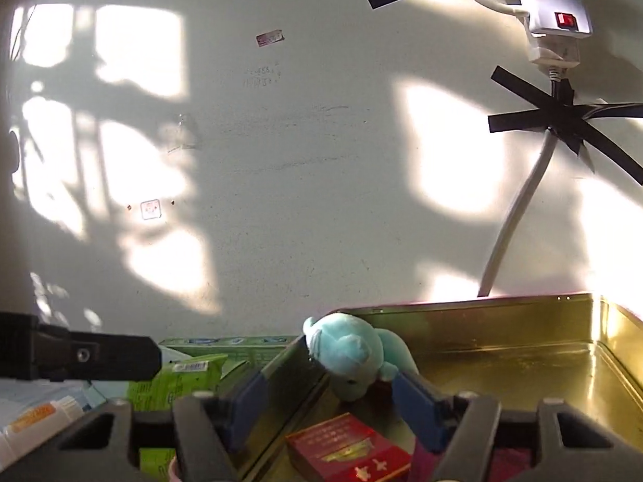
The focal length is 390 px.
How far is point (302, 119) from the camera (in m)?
0.388
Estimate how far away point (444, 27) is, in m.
0.329
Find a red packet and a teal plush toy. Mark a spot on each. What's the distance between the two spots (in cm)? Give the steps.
Red packet: pixel (338, 452), depth ≈ 23.8 cm
Teal plush toy: pixel (357, 353), depth ≈ 30.1 cm
Difference in the image plane ≈ 5.8 cm
Depth difference = 30.1 − 23.8 = 6.3 cm
Total distance = √(difference in the image plane² + depth difference²) = √(5.8² + 6.3²) = 8.6 cm
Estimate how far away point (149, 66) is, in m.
0.404
